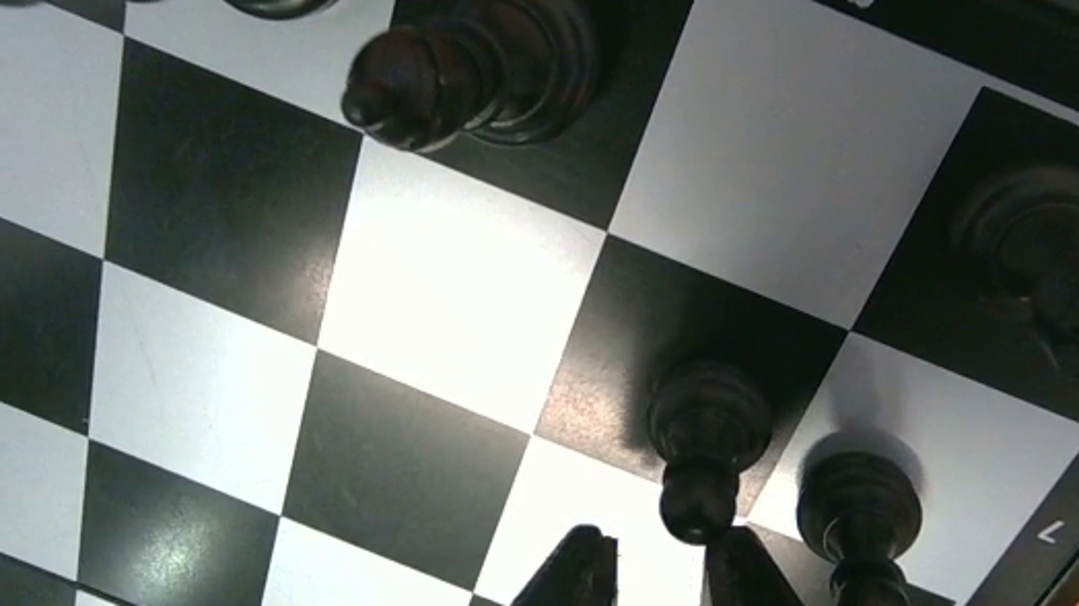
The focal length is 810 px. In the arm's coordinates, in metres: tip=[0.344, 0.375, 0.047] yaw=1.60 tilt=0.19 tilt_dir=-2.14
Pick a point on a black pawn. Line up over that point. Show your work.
Black pawn: at (709, 419)
Spot straight below the gripper: (686, 482)
Error right in the image ≈ 0.003 m
Error up in the image ≈ 0.016 m
Image right, in the arm's axes = (cos(yaw), sin(yaw)) = (cos(1.60), sin(1.60)) = (-0.029, 1.000)
Image up, in the arm's axes = (-sin(yaw), cos(yaw)) = (-1.000, -0.029)
Move = error right * image right + error up * image up = 0.003 * (-0.029, 1.000) + 0.016 * (-1.000, -0.029) = (-0.016, 0.003) m
New position = tip + move = (0.344, 0.375) + (-0.016, 0.003) = (0.328, 0.378) m
Length of the move = sqrt((-0.016)^2 + 0.003^2) = 0.016 m
Already lined up (within 0.02 m)? 0.016 < 0.02, so yes
